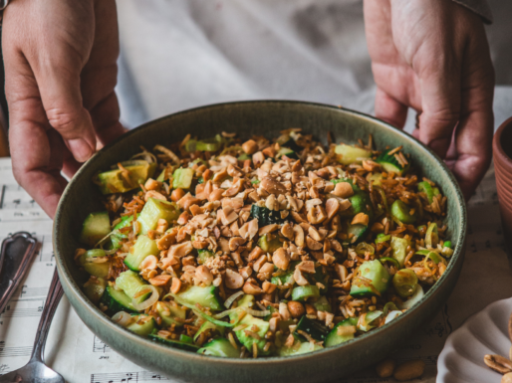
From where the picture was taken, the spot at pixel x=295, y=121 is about 68.3 centimetres away.
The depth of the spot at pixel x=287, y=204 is 57.3 centimetres.
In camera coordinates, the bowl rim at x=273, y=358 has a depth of 48.9 centimetres.
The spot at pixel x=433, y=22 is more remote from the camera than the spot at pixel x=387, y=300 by 8.8 centimetres.
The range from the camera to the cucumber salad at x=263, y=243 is 55.7 centimetres.
